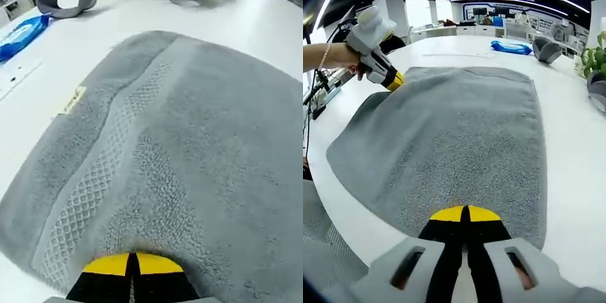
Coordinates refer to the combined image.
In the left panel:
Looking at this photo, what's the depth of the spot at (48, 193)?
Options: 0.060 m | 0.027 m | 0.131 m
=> 0.131 m
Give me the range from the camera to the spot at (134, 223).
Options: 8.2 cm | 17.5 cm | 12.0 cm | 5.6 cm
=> 12.0 cm
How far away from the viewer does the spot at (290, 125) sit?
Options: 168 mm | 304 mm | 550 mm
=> 168 mm
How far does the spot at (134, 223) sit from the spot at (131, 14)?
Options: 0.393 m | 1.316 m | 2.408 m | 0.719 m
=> 0.393 m
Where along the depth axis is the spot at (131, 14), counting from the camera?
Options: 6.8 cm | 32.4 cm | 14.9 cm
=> 32.4 cm
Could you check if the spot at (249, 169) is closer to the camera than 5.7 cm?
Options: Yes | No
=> No
